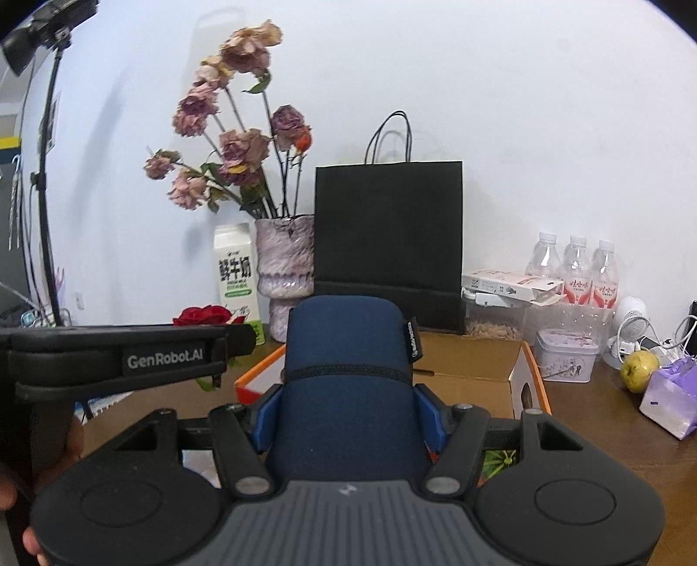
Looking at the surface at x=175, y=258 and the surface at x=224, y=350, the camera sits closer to the surface at x=224, y=350.
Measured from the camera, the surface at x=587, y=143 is 414 millimetres away.
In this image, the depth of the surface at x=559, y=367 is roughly 429 millimetres.
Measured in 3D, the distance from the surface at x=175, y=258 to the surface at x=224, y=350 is 858 millimetres.
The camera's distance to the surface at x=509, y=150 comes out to 480 millimetres.
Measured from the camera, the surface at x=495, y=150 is 491 millimetres away.
